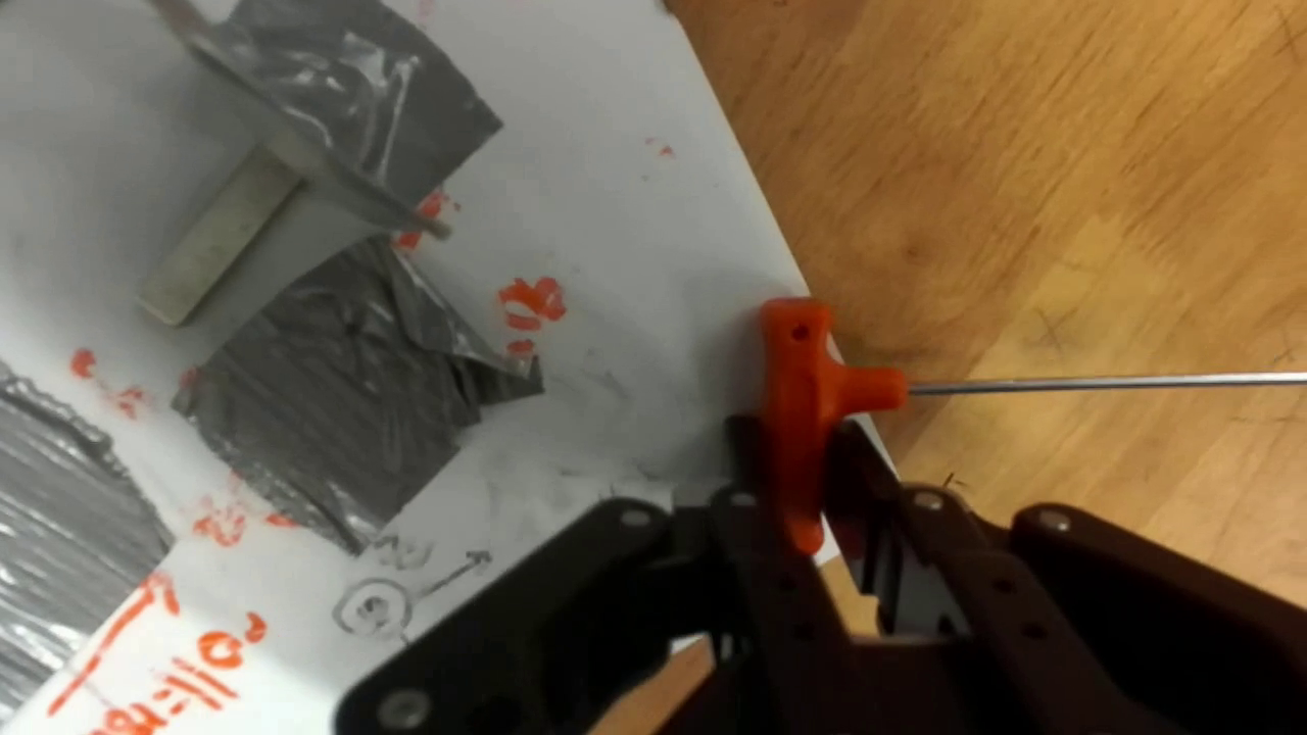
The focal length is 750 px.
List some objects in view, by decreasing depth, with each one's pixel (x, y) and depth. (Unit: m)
1. white board: [616, 223], 0.156 m
2. gray duct tape: [349, 392], 0.154 m
3. gray duct tape: [78, 536], 0.151 m
4. gray duct tape: [352, 95], 0.139 m

